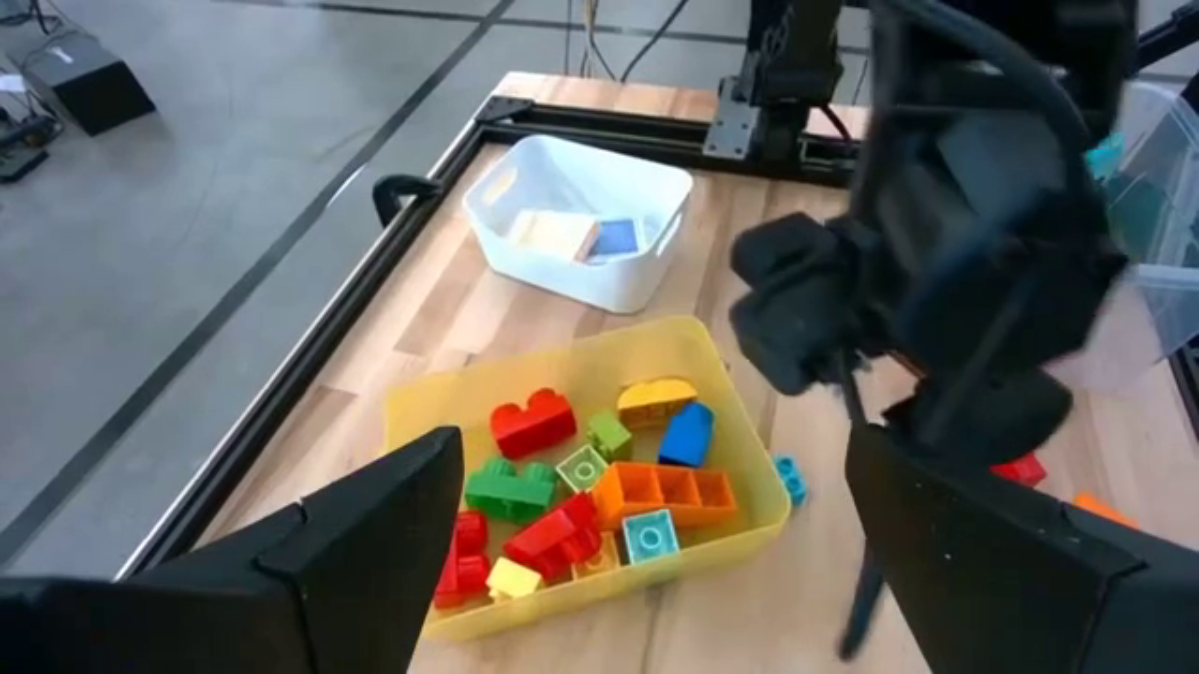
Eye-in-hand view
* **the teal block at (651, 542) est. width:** 0.03m
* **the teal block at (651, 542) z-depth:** 0.40m
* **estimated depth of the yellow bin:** 0.50m
